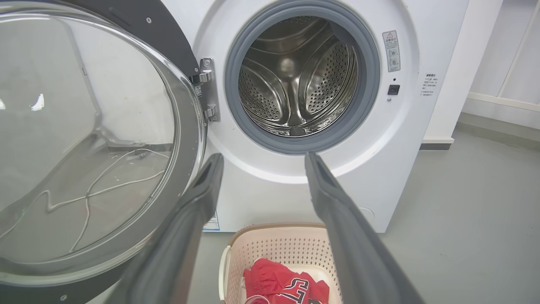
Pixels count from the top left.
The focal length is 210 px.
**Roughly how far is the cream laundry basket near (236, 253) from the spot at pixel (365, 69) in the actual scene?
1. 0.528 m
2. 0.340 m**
1

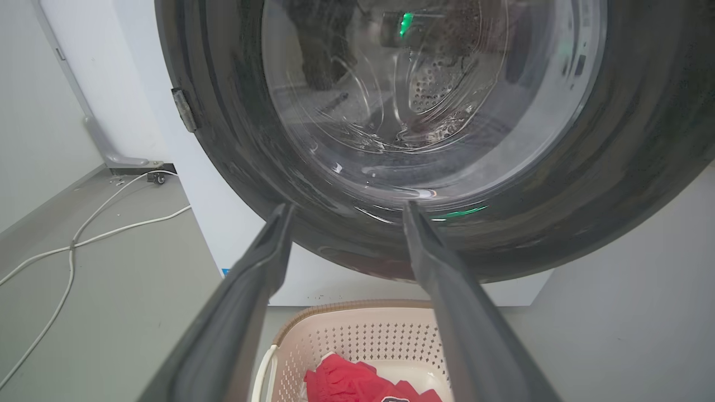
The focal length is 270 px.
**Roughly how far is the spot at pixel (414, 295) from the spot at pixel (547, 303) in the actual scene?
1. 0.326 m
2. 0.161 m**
1

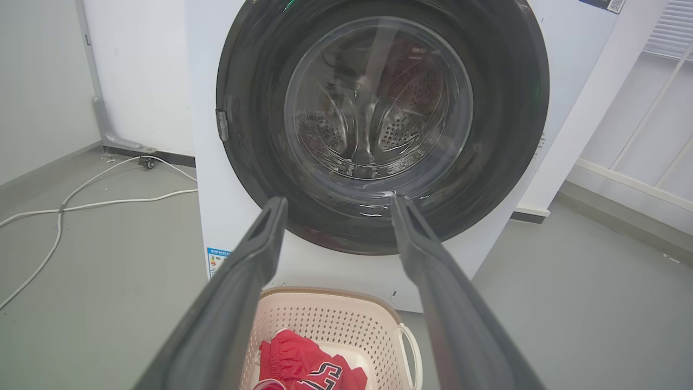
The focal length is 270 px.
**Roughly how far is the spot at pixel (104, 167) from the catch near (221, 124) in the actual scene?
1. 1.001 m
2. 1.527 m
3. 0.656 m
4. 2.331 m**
1

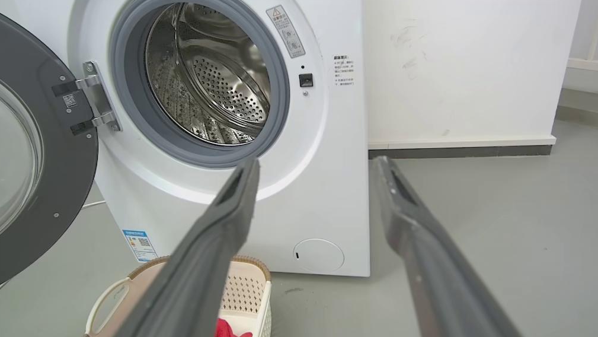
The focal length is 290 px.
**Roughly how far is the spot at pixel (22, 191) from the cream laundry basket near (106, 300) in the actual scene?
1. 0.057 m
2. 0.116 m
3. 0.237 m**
3

